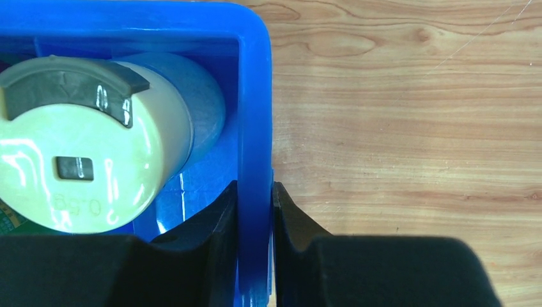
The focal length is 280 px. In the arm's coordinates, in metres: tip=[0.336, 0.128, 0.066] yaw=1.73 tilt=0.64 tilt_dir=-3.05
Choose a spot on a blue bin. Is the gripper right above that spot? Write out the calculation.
Blue bin: pixel (211, 32)
Where the gripper would land: (257, 188)
Error right in the picture ~ -0.018 m
Error up in the picture ~ 0.074 m
Picture right, in the arm's axes = (cos(yaw), sin(yaw)) = (cos(1.73), sin(1.73)) = (-0.159, 0.987)
Picture up, in the arm's axes = (-sin(yaw), cos(yaw)) = (-0.987, -0.159)
Move = error right * picture right + error up * picture up = -0.018 * (-0.159, 0.987) + 0.074 * (-0.987, -0.159) = (-0.070, -0.030) m
Target = tip + move = (0.336, 0.128) + (-0.070, -0.030) = (0.266, 0.098) m
Distance to move = sqrt((-0.070)**2 + (-0.030)**2) = 0.076 m
Lined up (within 0.02 m)? 0.076 >= 0.02, so no
